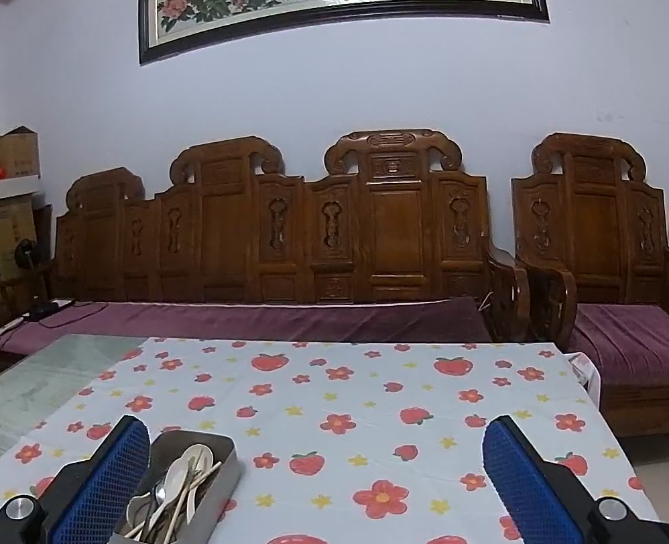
Find the distance between point column 70, row 297 and the camera. 185 cm
Which object lies further away from the lens, point column 423, row 543 or point column 518, row 497? Point column 423, row 543
Quick one: depth of point column 336, row 109? 155 cm
Which is closest to the camera between point column 421, row 339 and point column 5, row 323? Point column 421, row 339
What's the z-distance of point column 623, row 183 from the camera? 133 cm
What is the Euclidean distance between point column 336, row 109 and point column 423, row 543? 151 cm
Say how far point column 623, row 183 is from point column 421, row 339. 107 cm
